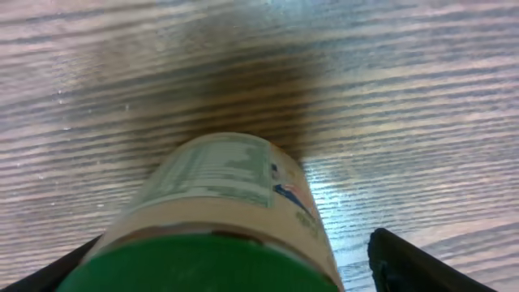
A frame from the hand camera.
fingertips—the round container located at [219, 202] distance? No need to be exact.
4 cm.
